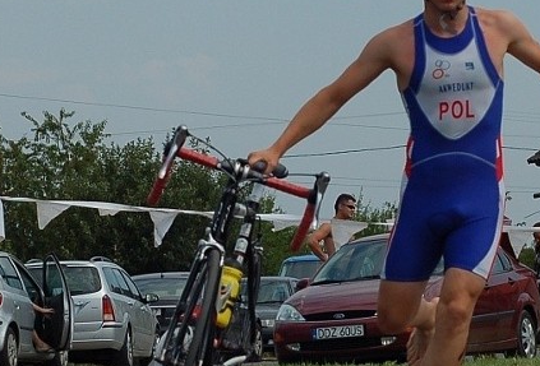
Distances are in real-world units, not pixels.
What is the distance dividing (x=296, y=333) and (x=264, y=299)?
536 inches

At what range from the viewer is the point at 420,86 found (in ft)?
26.0

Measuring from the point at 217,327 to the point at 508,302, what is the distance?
14.4m

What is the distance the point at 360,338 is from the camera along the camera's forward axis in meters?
19.8

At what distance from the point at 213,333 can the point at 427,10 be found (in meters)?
1.61

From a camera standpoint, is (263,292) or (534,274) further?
(263,292)

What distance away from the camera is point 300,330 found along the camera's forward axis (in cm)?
2015

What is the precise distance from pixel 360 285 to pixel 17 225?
42.9 metres

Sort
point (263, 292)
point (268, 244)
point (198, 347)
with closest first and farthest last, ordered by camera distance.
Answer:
point (198, 347) < point (263, 292) < point (268, 244)

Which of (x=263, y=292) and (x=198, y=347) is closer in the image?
(x=198, y=347)

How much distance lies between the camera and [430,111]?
7904 mm

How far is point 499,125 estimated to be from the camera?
7973 millimetres

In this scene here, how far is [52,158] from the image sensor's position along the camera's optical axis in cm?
7080

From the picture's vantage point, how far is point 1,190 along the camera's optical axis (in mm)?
68809

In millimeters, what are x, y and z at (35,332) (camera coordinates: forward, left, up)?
(24868, 3059, -1945)

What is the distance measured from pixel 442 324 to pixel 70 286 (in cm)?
1994

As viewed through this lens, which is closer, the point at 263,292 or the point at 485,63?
the point at 485,63

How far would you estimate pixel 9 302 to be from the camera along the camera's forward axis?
77.5ft

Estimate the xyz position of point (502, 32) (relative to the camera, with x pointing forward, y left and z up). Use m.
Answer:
(8.06, -0.97, 0.63)

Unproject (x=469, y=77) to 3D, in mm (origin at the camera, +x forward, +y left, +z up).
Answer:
(7898, -818, 435)

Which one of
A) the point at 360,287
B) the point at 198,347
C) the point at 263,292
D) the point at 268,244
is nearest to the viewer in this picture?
the point at 198,347

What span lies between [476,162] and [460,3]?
66 centimetres

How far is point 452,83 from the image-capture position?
7.88m
